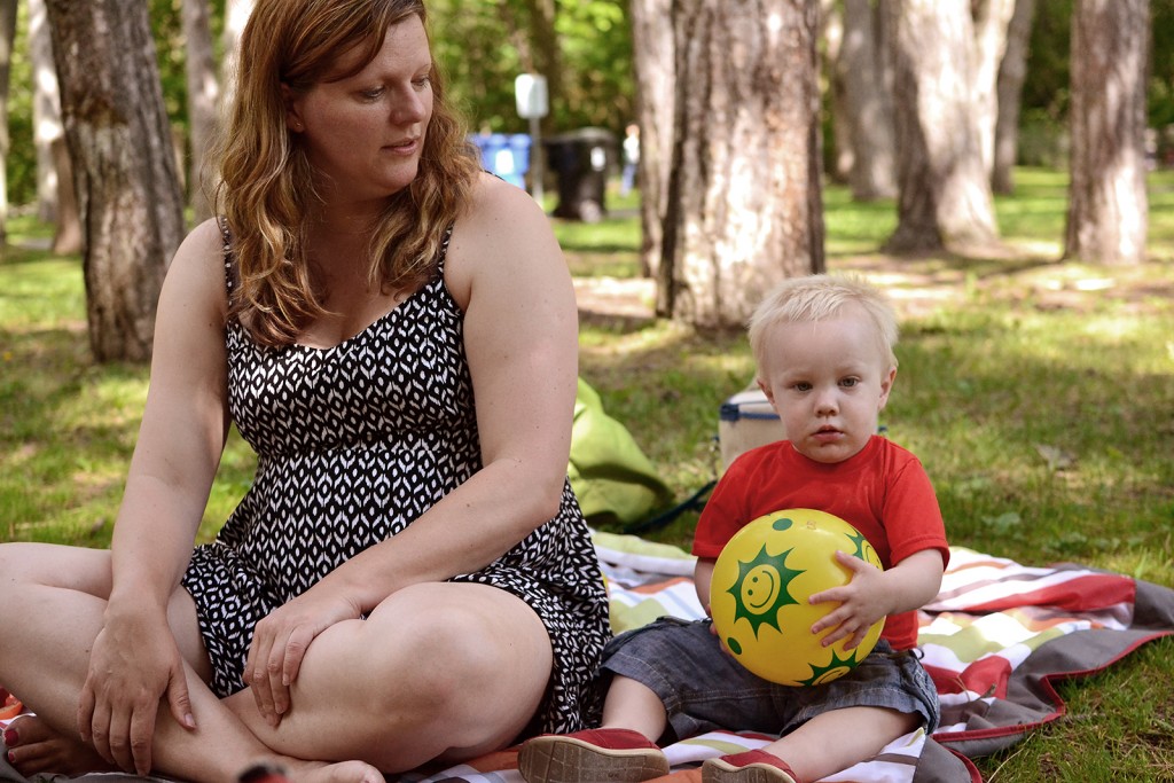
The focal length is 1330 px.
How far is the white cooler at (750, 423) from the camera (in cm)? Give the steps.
Edges: (719, 448), (778, 416)
Real size ~ 21.1 cm
Size in pixels = sqrt((778 - 719)**2 + (448 - 416)**2) = 67 px
Depth = focal length * real size / size in pixels = 1330 * 21.1 / 67 = 418.9 cm
